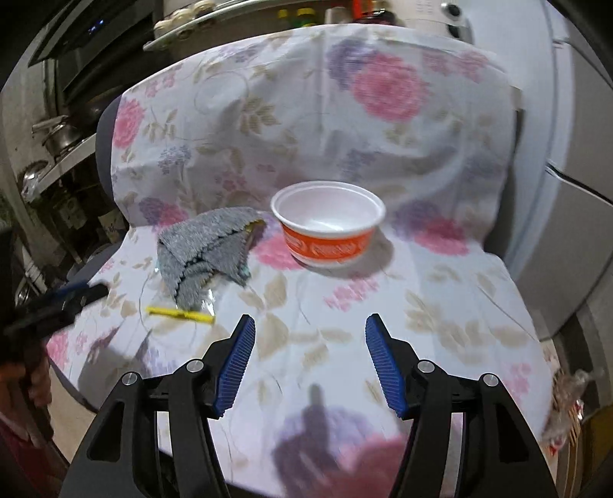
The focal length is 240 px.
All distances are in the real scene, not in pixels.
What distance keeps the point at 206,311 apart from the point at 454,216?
383 mm

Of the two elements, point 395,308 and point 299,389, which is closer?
point 299,389

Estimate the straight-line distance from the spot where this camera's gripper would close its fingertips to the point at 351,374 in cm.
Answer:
10.0

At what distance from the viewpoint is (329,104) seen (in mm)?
275

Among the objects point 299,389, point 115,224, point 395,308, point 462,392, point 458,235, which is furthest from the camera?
point 115,224

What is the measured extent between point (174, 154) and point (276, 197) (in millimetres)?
207

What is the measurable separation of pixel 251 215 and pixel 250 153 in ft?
0.348

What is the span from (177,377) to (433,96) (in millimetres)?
388

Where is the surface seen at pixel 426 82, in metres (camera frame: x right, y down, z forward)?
(0.165, -0.250, 0.230)

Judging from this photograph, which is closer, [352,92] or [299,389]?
[299,389]

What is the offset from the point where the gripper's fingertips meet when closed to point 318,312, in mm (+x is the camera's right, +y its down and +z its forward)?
(9, 20, 123)

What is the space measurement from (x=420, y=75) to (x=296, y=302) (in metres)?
0.354

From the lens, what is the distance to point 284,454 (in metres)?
0.140

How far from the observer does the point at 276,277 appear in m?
0.297

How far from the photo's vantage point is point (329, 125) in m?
0.291

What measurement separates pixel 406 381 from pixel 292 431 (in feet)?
0.457

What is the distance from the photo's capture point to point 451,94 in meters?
0.225

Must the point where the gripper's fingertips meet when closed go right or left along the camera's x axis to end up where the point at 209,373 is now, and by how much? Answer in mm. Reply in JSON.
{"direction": "left", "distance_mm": 36}

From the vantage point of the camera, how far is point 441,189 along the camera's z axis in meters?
0.305

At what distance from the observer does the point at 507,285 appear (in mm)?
238

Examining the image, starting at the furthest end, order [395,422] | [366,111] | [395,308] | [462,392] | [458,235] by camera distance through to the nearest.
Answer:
[458,235], [366,111], [395,308], [395,422], [462,392]

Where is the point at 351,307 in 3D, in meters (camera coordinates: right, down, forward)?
(0.047, 0.051, 0.257)

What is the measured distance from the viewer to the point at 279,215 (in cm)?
28.3

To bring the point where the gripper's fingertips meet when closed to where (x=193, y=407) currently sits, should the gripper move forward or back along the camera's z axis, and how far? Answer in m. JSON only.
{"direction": "back", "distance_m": 0.076}

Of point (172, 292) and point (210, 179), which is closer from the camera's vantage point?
point (172, 292)

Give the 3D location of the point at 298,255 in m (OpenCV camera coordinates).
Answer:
(-0.013, -0.006, 0.297)

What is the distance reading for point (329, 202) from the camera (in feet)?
1.145
